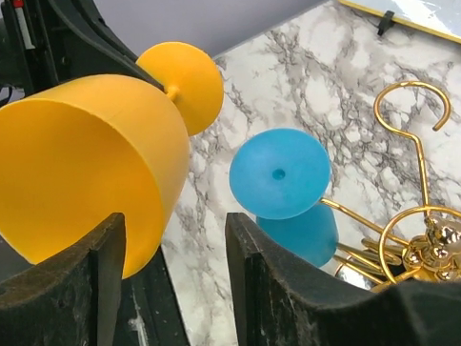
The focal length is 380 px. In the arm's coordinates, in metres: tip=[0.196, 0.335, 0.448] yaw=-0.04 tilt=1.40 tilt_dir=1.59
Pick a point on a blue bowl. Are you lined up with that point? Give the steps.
Blue bowl: pixel (281, 168)
Going straight down, the gripper lands at: (176, 218)
Error right in the picture ≈ 0.037 m
Error up in the picture ≈ 0.084 m
Picture right, in the arm's axes = (cos(yaw), sin(yaw)) = (cos(-0.04), sin(-0.04)) = (0.999, -0.040)
Picture up, in the arm's axes = (-sin(yaw), cos(yaw)) = (0.040, 0.999)
Move = error right * picture right + error up * picture up = 0.037 * (0.999, -0.040) + 0.084 * (0.040, 0.999) = (0.040, 0.082) m
Target = tip + move = (0.196, 0.335) + (0.040, 0.082) = (0.236, 0.417) m
Length of the move = sqrt(0.040^2 + 0.082^2) = 0.091 m
Lined up (within 0.02 m)? 0.091 >= 0.02, so no
